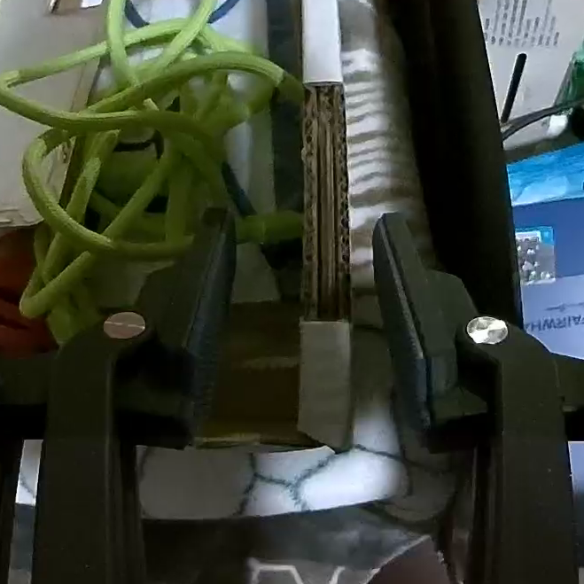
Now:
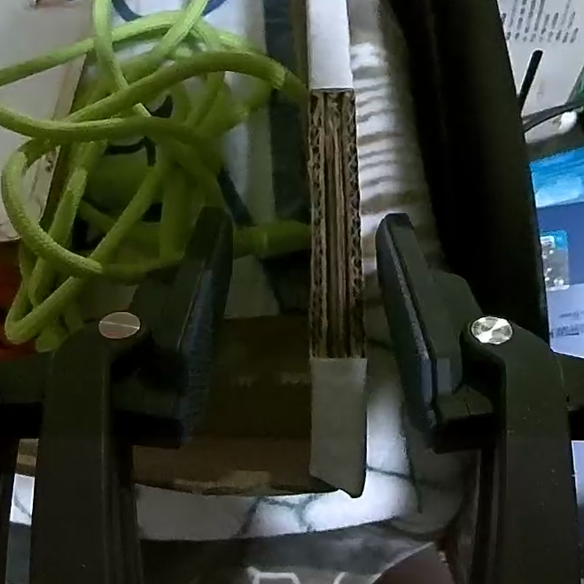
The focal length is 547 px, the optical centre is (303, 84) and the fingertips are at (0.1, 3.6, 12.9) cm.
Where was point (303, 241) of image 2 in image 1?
[298, 228]
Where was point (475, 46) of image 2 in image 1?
[462, 51]
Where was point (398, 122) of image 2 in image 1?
[391, 123]
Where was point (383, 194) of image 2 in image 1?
[375, 188]
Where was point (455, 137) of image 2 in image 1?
[446, 139]
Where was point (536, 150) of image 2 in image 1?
[525, 151]
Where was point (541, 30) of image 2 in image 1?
[524, 35]
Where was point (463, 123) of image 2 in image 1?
[453, 125]
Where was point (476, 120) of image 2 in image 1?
[464, 120]
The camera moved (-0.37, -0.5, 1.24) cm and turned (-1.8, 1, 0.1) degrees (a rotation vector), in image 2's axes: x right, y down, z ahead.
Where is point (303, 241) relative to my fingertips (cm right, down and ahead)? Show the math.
In image 1: (298, 228)
Lens distortion: small
Without the rotation = (298, 228) rotated by (1.8, -1, -0.1) degrees = (289, 210)
Disparity in y = 210 - 241 = -31 px
Pixels from centre = 210 - 84 = 126 px
Depth = (focal length * move down - pixels from centre * move ahead) / disparity = (547 * (-0.5) - 126 * 1.24) / (-31) = (-273.5 - 156.24) / (-31) = -429.74 / (-31) = 13.9 cm
Right of the camera = (x - centre x) * depth / focal length = (303 - 303) * 13.9 / 547 = 0.0 cm
Down from the camera = (y - centre y) * depth / focal length = (241 - 84) * 13.9 / 547 = 4.0 cm
From the fingertips = (right, down, depth) - fingertips = (0.0, 4.0, 13.9) - (0.1, 3.6, 12.9) = (-0.1, 0.4, 1.0) cm
Between the fingers? maybe
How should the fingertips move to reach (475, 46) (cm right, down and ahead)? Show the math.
In image 1: (462, 51)
Lens distortion: small
Without the rotation = (462, 51) rotated by (1.8, -1, -0.1) degrees = (452, 34)
Disparity in x = 452 - 475 = -23 px
Pixels from centre = 452 - 303 = 149 px
Depth = (focal length * move right - pixels from centre * move ahead) / disparity = (547 * (-0.37) - 149 * 1.24) / (-23) = (-202.39 - 184.76) / (-23) = -387.15 / (-23) = 16.8 cm
Right of the camera ≈ 5.5 cm
Down from the camera ≈ -1.2 cm
From the fingertips = (right, down, depth) - fingertips = (5.5, -1.2, 16.8) - (0.1, 3.6, 12.9) = (5.4, -4.8, 3.9) cm
Between the fingers? no
